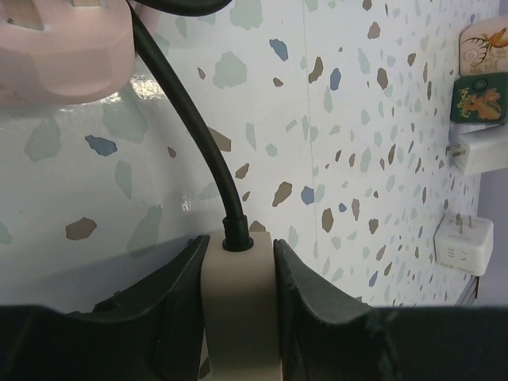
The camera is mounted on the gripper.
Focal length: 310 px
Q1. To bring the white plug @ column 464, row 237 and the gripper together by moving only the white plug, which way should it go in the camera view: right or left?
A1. left

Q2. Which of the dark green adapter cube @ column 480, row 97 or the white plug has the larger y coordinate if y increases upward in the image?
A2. the dark green adapter cube

